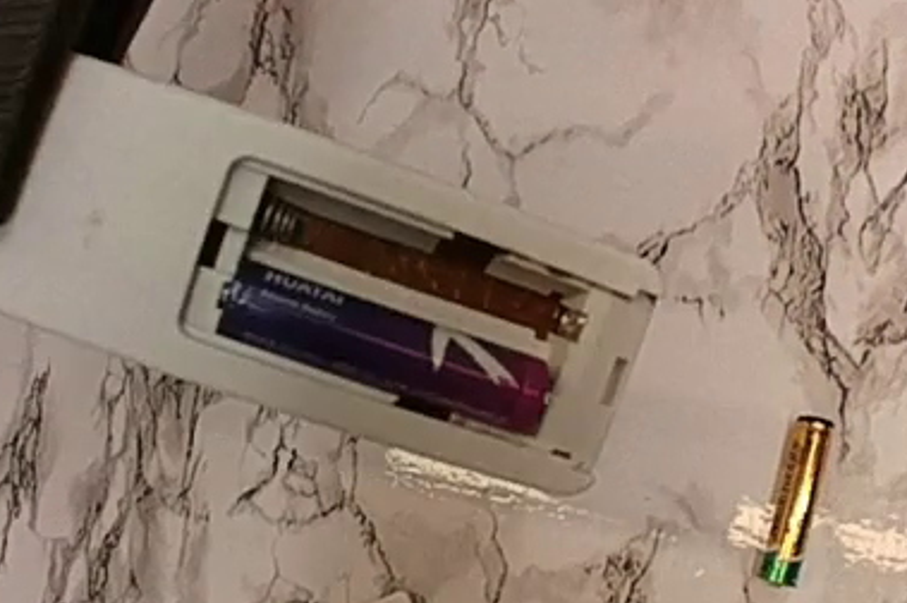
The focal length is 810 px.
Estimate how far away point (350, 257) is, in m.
0.10
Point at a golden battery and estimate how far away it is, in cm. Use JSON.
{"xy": [807, 448], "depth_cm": 18.0}
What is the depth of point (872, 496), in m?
0.18
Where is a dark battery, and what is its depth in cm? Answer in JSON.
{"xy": [281, 314], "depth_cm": 10.1}
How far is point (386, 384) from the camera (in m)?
0.10
